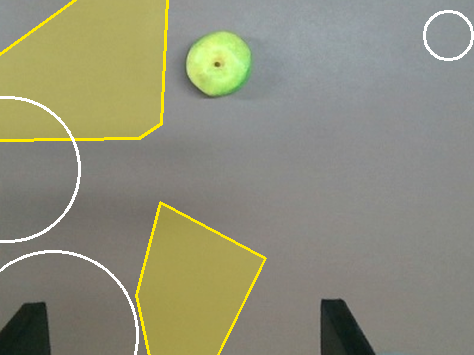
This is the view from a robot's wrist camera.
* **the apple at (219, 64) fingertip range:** 41.9 centimeters
